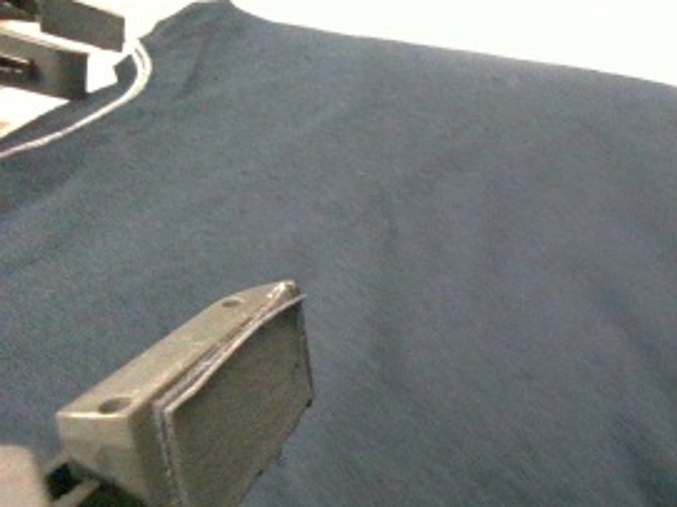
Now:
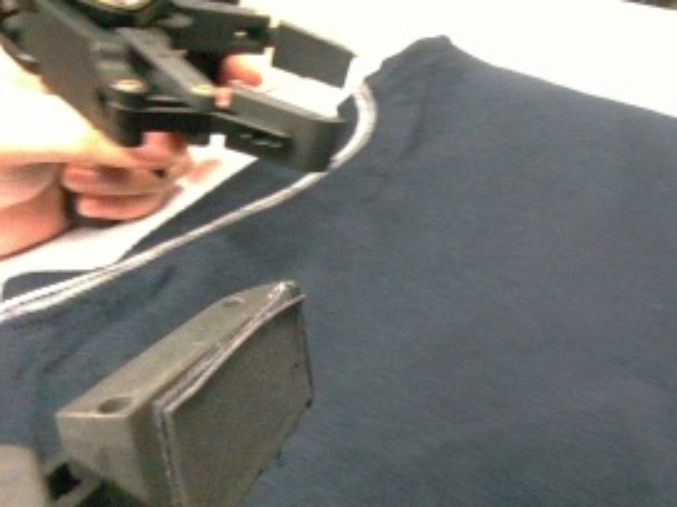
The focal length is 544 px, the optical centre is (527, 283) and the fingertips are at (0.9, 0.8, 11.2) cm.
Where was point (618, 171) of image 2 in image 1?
[362, 89]
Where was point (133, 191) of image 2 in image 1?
out of view
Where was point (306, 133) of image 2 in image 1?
[47, 62]
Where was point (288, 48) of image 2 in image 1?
[56, 15]
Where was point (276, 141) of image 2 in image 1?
[18, 67]
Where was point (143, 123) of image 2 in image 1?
out of view
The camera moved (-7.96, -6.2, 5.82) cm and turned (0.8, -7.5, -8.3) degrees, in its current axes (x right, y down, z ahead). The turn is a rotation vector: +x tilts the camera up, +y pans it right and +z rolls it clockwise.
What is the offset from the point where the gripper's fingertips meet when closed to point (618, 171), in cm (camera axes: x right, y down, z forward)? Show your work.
In image 1: (362, 89)
Lens distortion: small
With the camera's turn undone = (362, 89) rotated by (-0.8, 7.5, 8.3) degrees = (465, 87)
Parallax in x = 465 - 618 = -153 px
Pixels from centre = 465 - 527 = -62 px
Depth = (focal length * move right - pixels from centre * move ahead) / parallax = (544 * (-7.96) - (-62) * 5.82) / (-153) = (-4330.24 - (-360.84)) / (-153) = -3969.4 / (-153) = 25.9 cm
Right of the camera = (x - centre x) * depth / focal length = (618 - 527) * 25.9 / 544 = 4.3 cm
Down from the camera = (y - centre y) * depth / focal length = (171 - 283) * 25.9 / 544 = -5.3 cm
From the fingertips = (right, down, depth) - fingertips = (4.3, -5.3, 25.9) - (0.9, 0.8, 11.2) = (3.4, -6.1, 14.7) cm
Between the fingers? no
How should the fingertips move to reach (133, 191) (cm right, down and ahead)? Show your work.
In image 1: out of view, so can't triangulate
Depth: about 24.4 cm
Right of the camera: about -17.9 cm
Down from the camera: about -4.2 cm
From the fingertips = (right, down, depth) - fingertips = (-17.9, -4.2, 24.4) - (0.9, 0.8, 11.2) = (-18.8, -5.0, 13.2) cm
Between the fingers? no
